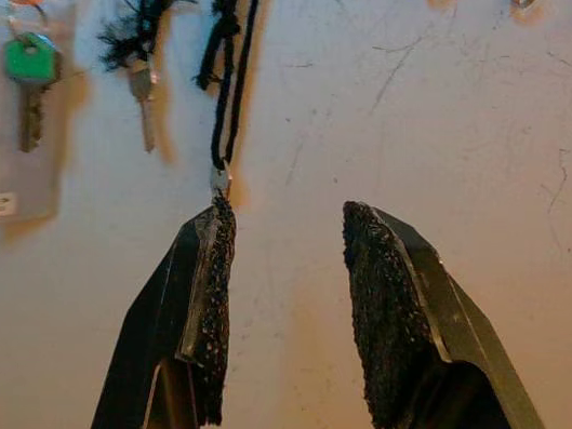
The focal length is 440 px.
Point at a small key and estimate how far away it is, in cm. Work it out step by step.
Location: (32, 57)
Edge pixels: (30, 32), (37, 146)
Span in the image = sqrt((37 - 30)^2 + (146 - 32)^2) = 114 px
Actual span: about 4.8 cm
Depth = focal length * actual span / span in the image = 440 * 4.8 / 114 = 18.5 cm
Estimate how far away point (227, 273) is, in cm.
9.0
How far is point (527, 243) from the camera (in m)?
0.222
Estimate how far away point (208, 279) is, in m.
0.082
